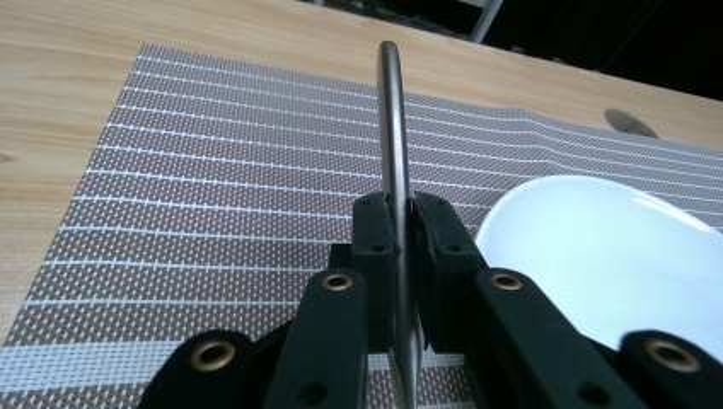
Prompt: Need depth of the striped woven placemat at [214, 178] from the camera.
Response: 14.9 cm

Prompt: Taking depth into account, what's the distance between the white plate at [614, 256] and the wooden table at [69, 60]?
Response: 27.3 cm

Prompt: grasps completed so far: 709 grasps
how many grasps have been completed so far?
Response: 709 grasps

Prompt: Taking 32 cm as the threshold, is the wooden table at [69, 60] beyond it from the camera? Answer yes or no.
Response: no

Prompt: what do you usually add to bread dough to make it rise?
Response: yeast

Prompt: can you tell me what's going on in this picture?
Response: a black gripper is holding a shiny metal utensil upright over a striped woven placemat, with a white plate to the right on a wooden table.

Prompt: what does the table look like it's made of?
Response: light-coloured wood

Prompt: Along the viewing direction, how far away is the white plate at [614, 256]?
Response: 18.2 cm

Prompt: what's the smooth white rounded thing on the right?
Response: a plate

